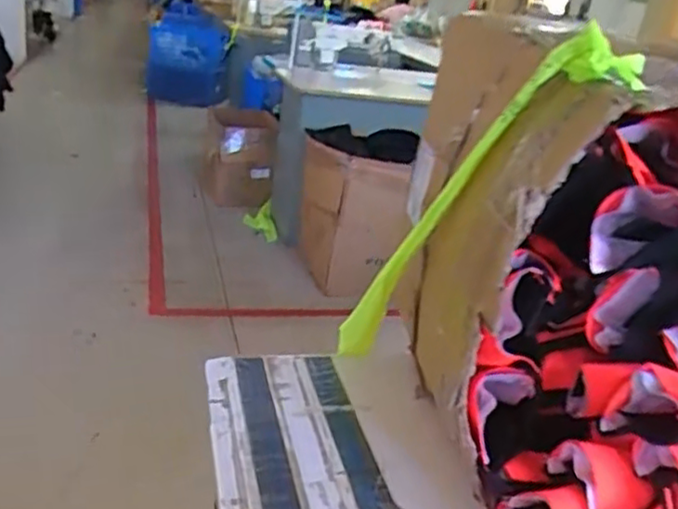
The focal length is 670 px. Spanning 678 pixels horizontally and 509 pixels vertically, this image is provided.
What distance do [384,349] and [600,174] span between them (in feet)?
1.242

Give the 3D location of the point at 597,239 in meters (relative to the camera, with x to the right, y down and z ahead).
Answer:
(0.226, -0.013, 0.586)

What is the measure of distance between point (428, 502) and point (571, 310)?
0.242m

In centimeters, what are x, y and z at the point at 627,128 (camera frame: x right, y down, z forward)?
(29.6, -12.9, 69.0)

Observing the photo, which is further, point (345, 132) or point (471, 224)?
point (345, 132)

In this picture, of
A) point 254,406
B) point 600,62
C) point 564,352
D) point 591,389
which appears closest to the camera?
point 600,62

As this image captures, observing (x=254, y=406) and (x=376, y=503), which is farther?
(x=254, y=406)

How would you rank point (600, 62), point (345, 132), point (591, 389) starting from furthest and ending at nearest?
point (345, 132), point (591, 389), point (600, 62)

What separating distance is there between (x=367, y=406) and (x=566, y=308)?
266 millimetres

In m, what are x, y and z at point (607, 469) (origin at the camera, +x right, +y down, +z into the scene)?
(0.224, 0.179, 0.560)

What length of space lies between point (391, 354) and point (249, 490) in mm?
308

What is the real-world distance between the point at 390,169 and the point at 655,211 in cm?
204.2

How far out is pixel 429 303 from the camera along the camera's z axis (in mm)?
750

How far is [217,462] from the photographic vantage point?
69.8cm

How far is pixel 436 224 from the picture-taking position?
0.715 m

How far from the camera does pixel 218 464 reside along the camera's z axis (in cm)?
69.7

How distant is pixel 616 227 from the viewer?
58.3 centimetres

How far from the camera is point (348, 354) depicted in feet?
3.000

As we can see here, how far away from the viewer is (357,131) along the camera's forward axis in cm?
294.0

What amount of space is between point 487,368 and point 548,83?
0.852 ft

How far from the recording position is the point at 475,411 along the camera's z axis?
2.018 ft

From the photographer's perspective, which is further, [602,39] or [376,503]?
[376,503]

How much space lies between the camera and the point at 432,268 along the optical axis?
742 millimetres
